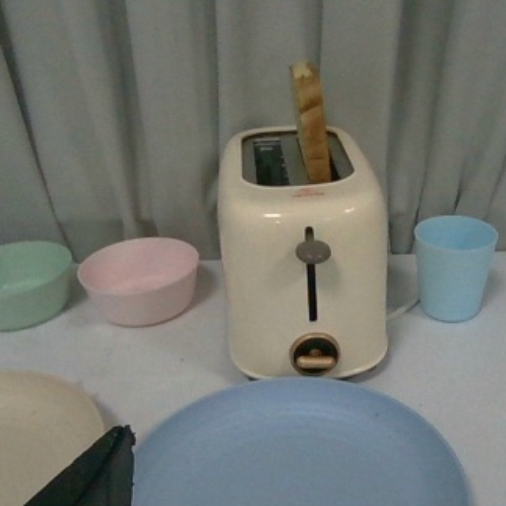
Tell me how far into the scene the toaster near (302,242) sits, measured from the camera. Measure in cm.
44 centimeters
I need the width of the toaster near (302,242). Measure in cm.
13 centimeters
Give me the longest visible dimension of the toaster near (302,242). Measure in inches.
7 inches
